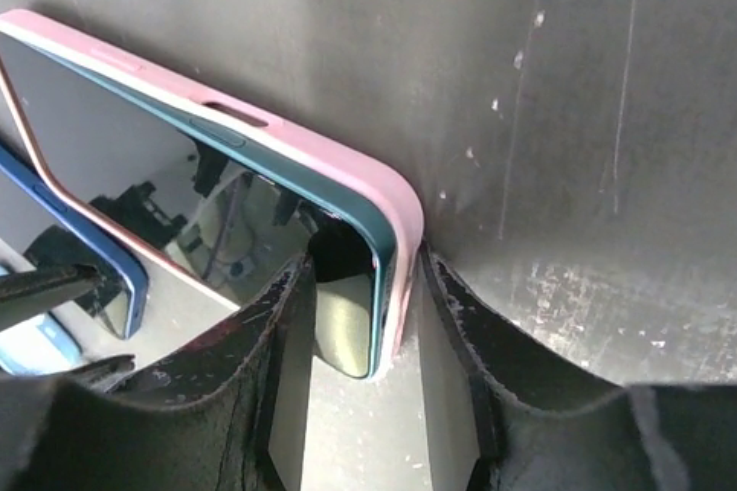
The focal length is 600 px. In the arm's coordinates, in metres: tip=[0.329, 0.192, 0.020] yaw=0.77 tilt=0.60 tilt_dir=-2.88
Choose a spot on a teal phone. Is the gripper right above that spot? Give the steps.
Teal phone: pixel (142, 153)
Going straight down, the gripper lands at: (369, 261)
Offset right in the image ≈ -0.075 m
Offset up in the image ≈ 0.009 m
Image right, in the arm's axes = (cos(yaw), sin(yaw)) = (cos(0.77), sin(0.77)) = (0.718, 0.696)
Image up, in the arm's axes = (-sin(yaw), cos(yaw)) = (-0.696, 0.718)
Move = offset right · image right + offset up · image up = -0.075 · (0.718, 0.696) + 0.009 · (-0.696, 0.718) = (-0.060, -0.046) m
Target = tip + move = (0.329, 0.192) + (-0.060, -0.046) = (0.269, 0.146) m
Distance to move = √((-0.060)² + (-0.046)²) = 0.076 m
Lined up (within 0.02 m)? 0.076 ≥ 0.02, so no
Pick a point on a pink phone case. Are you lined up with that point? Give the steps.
Pink phone case: pixel (295, 136)
Going straight down, the gripper lands at: (369, 261)
Offset right in the image ≈ -0.022 m
Offset up in the image ≈ 0.028 m
Image right, in the arm's axes = (cos(yaw), sin(yaw)) = (cos(0.77), sin(0.77)) = (0.718, 0.696)
Image up, in the arm's axes = (-sin(yaw), cos(yaw)) = (-0.696, 0.718)
Move = offset right · image right + offset up · image up = -0.022 · (0.718, 0.696) + 0.028 · (-0.696, 0.718) = (-0.035, 0.005) m
Target = tip + move = (0.329, 0.192) + (-0.035, 0.005) = (0.294, 0.197) m
Distance to move = √((-0.035)² + 0.005²) = 0.035 m
Lined up (within 0.02 m)? 0.035 ≥ 0.02, so no
